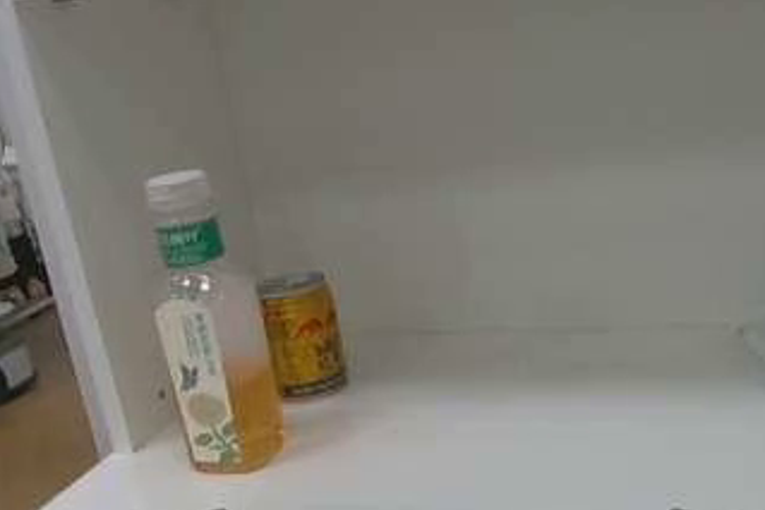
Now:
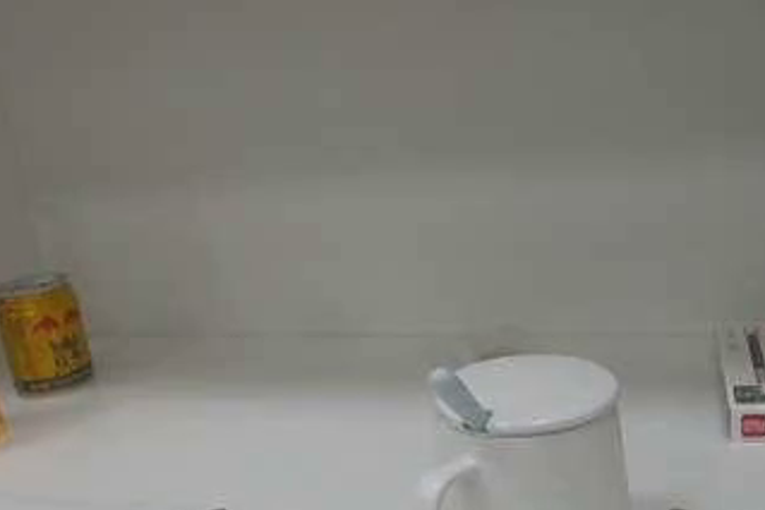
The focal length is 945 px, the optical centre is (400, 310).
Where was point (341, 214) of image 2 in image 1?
[604, 203]
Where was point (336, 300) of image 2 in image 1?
[593, 293]
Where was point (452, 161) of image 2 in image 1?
[733, 144]
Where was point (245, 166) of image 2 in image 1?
[498, 156]
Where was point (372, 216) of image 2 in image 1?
[639, 204]
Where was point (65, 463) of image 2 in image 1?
[375, 471]
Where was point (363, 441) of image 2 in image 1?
[699, 441]
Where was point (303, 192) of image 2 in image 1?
[562, 181]
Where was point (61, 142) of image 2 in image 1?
[291, 137]
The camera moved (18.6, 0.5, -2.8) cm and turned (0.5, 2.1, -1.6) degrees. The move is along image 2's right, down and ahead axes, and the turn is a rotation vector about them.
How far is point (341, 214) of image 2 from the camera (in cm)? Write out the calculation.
In image 1: (604, 203)
Lens distortion: small
With the camera's turn undone = (604, 203) rotated by (-0.5, -2.1, 1.6) degrees = (571, 217)
Shift in x = 571 - 341 = 230 px
Pixels from centre = 571 - 400 = 171 px
Depth = (focal length * move right - pixels from centre * move ahead) / shift = (945 * 18.6 - 171 * (-2.8)) / 230 = (17577 - (-478.8)) / 230 = 18055.8 / 230 = 78.5 cm
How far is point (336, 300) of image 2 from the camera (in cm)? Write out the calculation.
In image 1: (593, 293)
Lens distortion: small
With the camera's turn undone = (593, 293) rotated by (-0.5, -2.1, 1.6) degrees = (557, 306)
Shift in x = 557 - 336 = 221 px
Pixels from centre = 557 - 400 = 157 px
Depth = (focal length * move right - pixels from centre * move ahead) / shift = (945 * 18.6 - 157 * (-2.8)) / 221 = (17577 - (-439.6)) / 221 = 18016.6 / 221 = 81.5 cm
